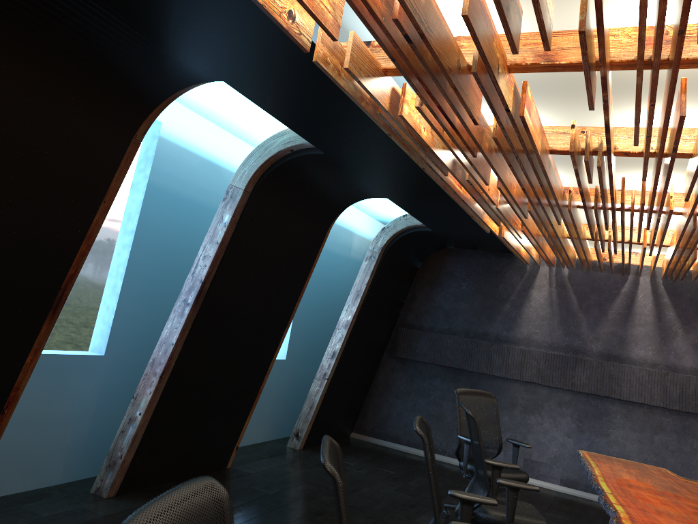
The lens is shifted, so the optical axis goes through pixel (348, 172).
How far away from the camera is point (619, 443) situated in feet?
25.4

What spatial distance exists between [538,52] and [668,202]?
2.58m

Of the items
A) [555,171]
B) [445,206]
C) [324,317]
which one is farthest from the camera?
[324,317]

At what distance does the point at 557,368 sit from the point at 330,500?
3948 mm

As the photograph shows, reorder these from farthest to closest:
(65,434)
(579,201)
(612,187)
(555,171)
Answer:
(579,201) > (65,434) > (555,171) > (612,187)

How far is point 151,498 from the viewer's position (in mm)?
5041

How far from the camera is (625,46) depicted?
2.84 m

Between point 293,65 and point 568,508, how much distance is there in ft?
21.4

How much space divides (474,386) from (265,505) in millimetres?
4197

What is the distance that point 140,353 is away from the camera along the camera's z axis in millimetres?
5787

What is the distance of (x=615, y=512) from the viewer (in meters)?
3.77

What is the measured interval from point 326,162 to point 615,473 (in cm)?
365

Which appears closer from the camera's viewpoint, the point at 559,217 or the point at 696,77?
the point at 696,77

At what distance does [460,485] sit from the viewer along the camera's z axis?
287 inches

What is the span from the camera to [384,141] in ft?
14.7

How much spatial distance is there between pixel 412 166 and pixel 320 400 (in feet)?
13.9

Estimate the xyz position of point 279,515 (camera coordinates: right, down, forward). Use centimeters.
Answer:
(-60, 296, 516)

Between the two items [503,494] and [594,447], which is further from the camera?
[594,447]

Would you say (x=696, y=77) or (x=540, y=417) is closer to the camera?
(x=696, y=77)

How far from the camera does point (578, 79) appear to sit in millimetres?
4137

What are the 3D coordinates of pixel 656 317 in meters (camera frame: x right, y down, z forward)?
(4.11, 1.94, 7.98)

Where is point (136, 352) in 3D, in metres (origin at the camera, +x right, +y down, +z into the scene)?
(-2.04, 1.73, 5.74)

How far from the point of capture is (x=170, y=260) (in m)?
6.11
